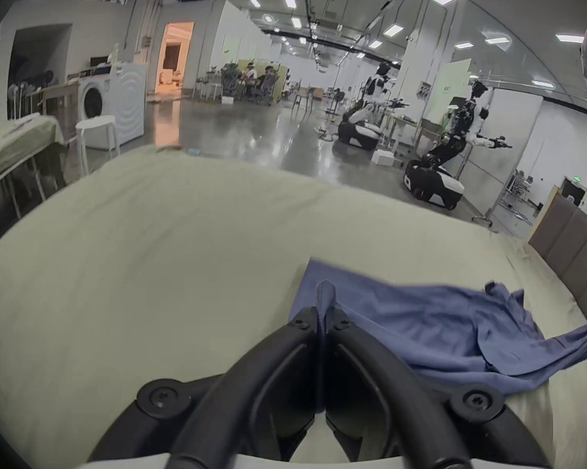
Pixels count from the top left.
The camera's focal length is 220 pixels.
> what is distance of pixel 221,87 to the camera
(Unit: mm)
4811mm
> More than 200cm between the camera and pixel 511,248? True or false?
false
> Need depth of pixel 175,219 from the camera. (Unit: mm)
431mm
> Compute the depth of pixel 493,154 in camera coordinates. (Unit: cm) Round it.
194cm
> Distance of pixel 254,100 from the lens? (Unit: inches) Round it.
218in
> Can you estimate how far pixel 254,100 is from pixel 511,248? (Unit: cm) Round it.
661cm
